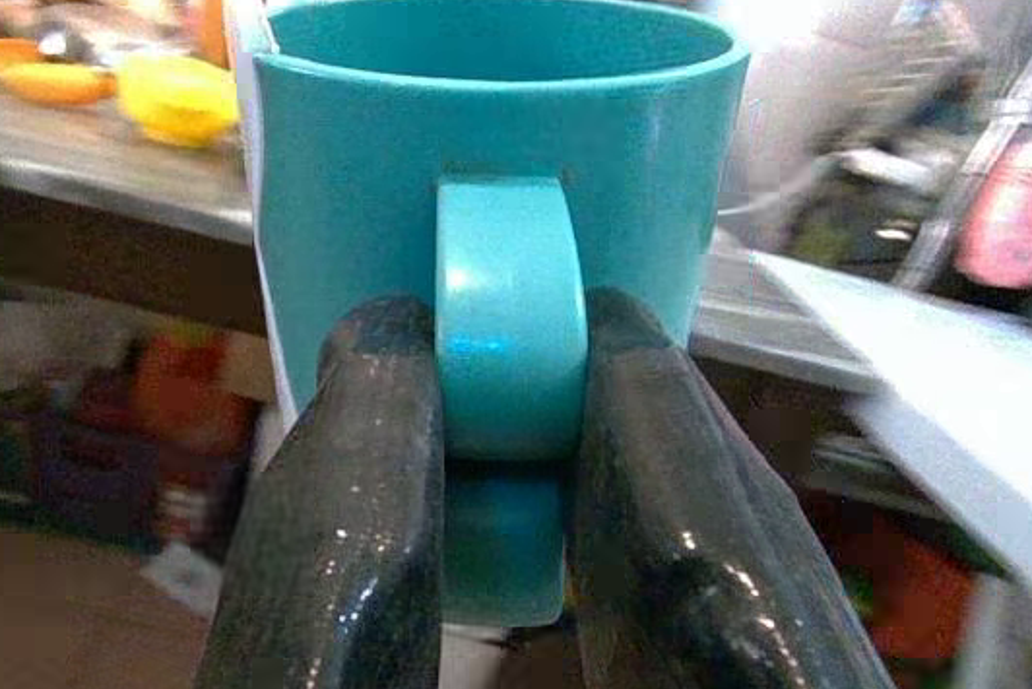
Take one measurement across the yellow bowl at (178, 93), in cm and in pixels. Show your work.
True size ≈ 6.8 cm
Edge pixels: (178, 57), (178, 144)
Size in the image = 144 - 57 = 87 px
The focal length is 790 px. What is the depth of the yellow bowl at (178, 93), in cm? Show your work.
Distance from the camera = focal length * true size / size in the image = 790 * 6.8 / 87 = 61.7 cm
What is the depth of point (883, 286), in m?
0.885
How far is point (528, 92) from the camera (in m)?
0.087
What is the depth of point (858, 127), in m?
0.997
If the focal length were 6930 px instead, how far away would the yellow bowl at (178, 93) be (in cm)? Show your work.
Distance from the camera = focal length * true size / size in the image = 6930 * 6.8 / 87 = 541.7 cm
